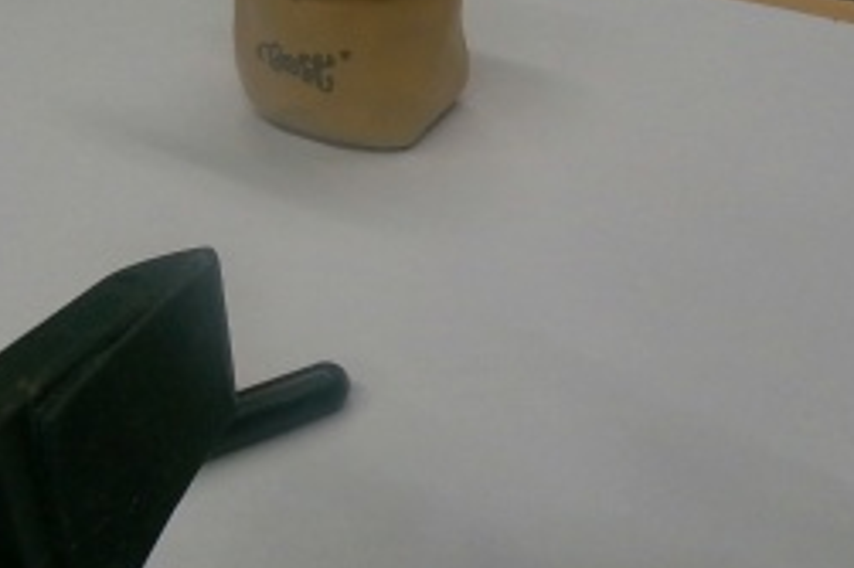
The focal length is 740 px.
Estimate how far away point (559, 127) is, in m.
0.28
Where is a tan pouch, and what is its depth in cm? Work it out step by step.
Position in the image: (352, 59)
Edges: (234, 13), (459, 6)
Apparent size = √((459 − 234)² + (13 − 6)²) = 225 px
Actual size ≈ 7.6 cm
Depth = focal length × actual size ÷ apparent size = 740 × 7.6 ÷ 225 = 25.0 cm
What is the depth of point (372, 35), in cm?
23.7
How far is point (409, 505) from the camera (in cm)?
16.0
